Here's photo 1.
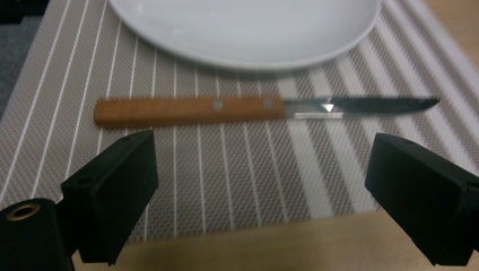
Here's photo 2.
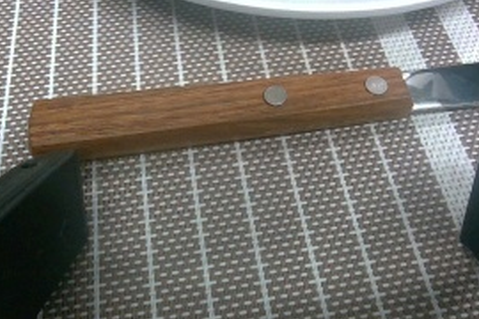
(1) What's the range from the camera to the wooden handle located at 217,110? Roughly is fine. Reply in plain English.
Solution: In camera coordinates, the wooden handle located at 217,110 has a depth of 10 centimetres.
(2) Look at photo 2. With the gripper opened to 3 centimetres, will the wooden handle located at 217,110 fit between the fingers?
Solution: Yes
